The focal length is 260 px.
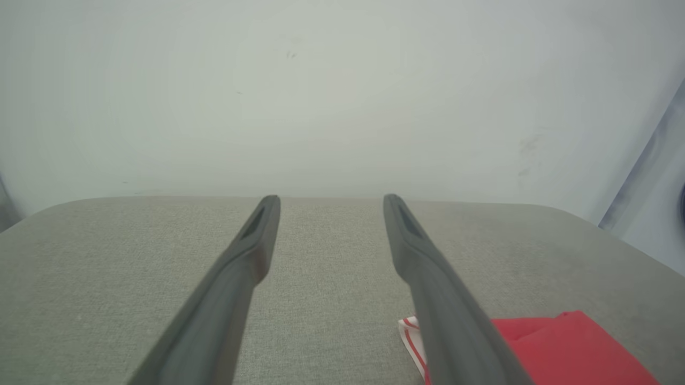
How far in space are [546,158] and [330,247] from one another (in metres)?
0.823

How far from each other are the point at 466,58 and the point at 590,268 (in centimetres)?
50.9

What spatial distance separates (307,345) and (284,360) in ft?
0.077

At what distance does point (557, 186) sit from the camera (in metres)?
0.874

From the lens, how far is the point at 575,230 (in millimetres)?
509

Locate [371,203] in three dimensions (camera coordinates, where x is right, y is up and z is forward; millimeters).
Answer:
(57, -39, 506)

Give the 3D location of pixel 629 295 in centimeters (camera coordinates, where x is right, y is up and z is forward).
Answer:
(40.1, -15.7, 34.1)

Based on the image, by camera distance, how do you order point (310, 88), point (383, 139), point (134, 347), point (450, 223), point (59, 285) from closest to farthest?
point (134, 347) → point (59, 285) → point (450, 223) → point (310, 88) → point (383, 139)

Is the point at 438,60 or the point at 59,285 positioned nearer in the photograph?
the point at 59,285

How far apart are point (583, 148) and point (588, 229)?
1.505ft

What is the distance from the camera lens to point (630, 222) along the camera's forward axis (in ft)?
3.027

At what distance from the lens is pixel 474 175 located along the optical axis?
786 millimetres

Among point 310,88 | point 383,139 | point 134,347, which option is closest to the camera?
point 134,347

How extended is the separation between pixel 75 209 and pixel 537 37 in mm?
1026

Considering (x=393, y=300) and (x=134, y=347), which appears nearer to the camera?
(x=134, y=347)

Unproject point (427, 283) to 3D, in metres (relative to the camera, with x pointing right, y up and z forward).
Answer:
(0.022, -0.026, 0.068)

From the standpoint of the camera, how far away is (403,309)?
0.275 m

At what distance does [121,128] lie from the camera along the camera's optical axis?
55.7cm

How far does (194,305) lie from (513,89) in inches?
33.44

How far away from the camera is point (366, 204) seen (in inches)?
19.62

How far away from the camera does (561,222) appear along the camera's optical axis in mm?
537

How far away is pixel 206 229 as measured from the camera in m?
0.366
